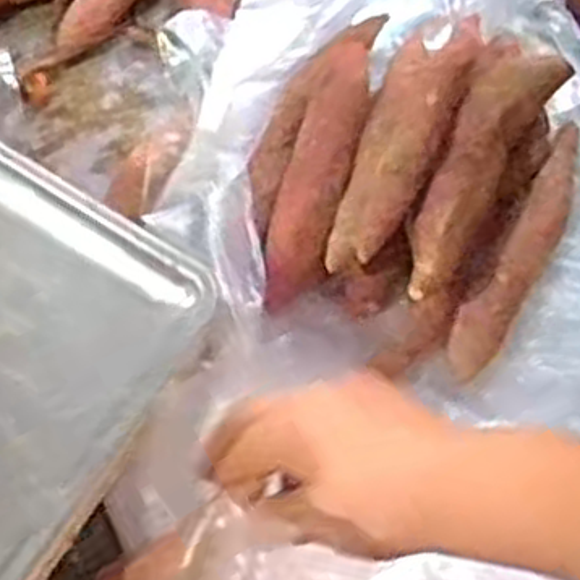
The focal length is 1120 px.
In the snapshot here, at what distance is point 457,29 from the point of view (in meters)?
0.684

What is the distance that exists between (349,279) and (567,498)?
0.229m

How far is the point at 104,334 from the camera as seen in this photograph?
1.786 feet

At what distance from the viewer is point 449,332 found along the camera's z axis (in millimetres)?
644

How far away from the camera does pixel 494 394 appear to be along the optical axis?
64.3 cm

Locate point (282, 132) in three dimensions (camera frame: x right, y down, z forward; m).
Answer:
(-0.004, -0.094, 0.660)

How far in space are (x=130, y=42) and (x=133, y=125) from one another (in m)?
0.059

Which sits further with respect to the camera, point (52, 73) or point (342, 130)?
point (52, 73)

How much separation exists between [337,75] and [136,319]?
0.216 metres

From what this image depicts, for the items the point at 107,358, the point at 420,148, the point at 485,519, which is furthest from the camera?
the point at 420,148

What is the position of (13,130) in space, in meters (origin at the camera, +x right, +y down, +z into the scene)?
(-0.173, -0.100, 0.701)

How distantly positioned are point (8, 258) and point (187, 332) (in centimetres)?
10.3

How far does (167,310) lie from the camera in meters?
0.536

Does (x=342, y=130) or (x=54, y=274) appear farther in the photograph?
(x=342, y=130)

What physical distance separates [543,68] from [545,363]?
0.178 m

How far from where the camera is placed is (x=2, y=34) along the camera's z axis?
736 millimetres

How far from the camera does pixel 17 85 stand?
70.3cm

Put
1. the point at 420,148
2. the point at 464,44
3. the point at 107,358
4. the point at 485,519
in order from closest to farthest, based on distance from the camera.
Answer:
the point at 485,519
the point at 107,358
the point at 420,148
the point at 464,44

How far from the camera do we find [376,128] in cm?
65.6

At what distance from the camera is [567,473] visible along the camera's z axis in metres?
0.467

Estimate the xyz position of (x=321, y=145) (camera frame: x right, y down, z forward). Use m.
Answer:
(0.019, -0.086, 0.656)

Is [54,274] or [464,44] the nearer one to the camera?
[54,274]

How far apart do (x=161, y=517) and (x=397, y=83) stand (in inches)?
11.36
